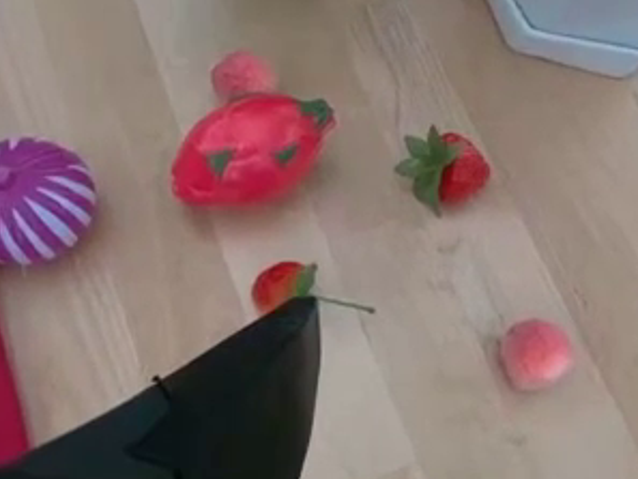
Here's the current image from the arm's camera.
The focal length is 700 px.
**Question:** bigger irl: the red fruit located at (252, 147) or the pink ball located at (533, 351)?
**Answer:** red fruit

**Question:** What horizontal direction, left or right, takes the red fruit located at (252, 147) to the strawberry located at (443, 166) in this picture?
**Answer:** right

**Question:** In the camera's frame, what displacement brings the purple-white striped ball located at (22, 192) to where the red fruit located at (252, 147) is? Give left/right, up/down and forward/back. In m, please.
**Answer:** 0.088 right; 0.019 up; 0.019 forward

